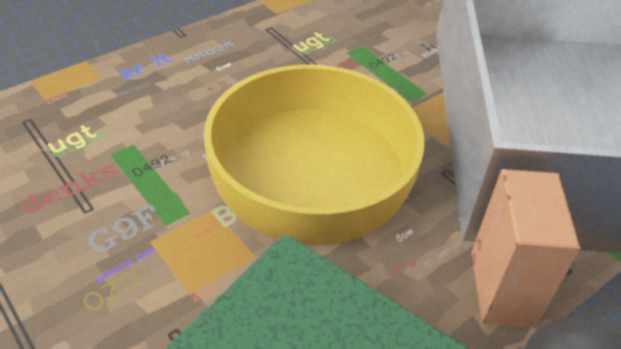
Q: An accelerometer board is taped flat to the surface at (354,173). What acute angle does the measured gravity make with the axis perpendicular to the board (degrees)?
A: 0°
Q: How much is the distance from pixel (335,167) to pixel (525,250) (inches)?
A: 4.6 inches
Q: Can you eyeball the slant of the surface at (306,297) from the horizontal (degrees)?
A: 0°
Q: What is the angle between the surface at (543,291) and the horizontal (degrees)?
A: 90°
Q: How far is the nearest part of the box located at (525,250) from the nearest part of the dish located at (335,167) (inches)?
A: 1.4 inches
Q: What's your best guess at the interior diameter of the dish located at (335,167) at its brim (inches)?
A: 3.8 inches
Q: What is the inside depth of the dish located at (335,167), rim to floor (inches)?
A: 1.0 inches
